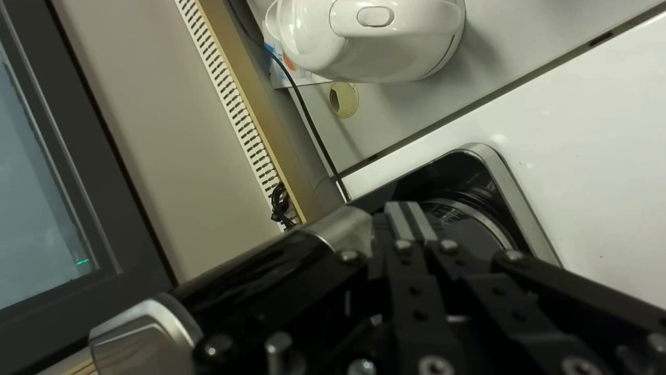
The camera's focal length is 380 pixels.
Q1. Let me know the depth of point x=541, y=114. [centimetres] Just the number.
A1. 38

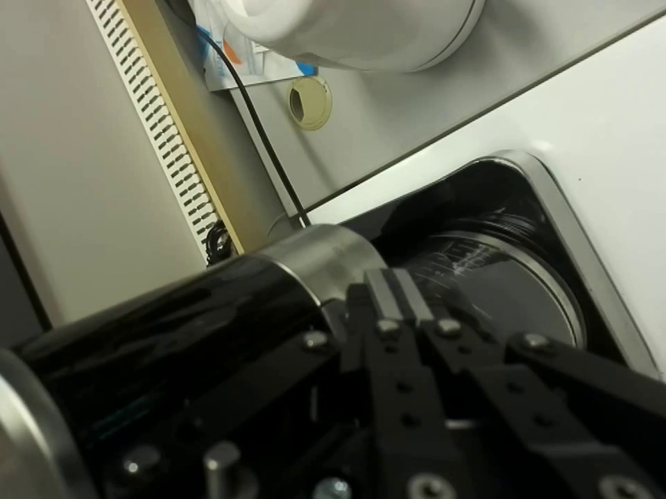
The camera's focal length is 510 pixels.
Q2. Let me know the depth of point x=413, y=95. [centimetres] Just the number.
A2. 57

